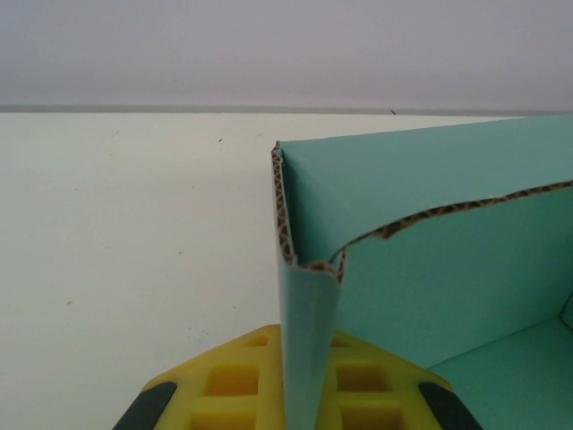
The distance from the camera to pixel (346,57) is 17.3 inches.
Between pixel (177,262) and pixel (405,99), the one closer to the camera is pixel (177,262).
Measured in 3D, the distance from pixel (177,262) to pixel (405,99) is 15.1 inches.
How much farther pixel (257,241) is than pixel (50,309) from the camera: 2.3 inches.
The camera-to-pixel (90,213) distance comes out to 12.2 inches.
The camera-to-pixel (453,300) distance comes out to 5.1 inches.
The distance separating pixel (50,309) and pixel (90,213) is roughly 3.6 inches.
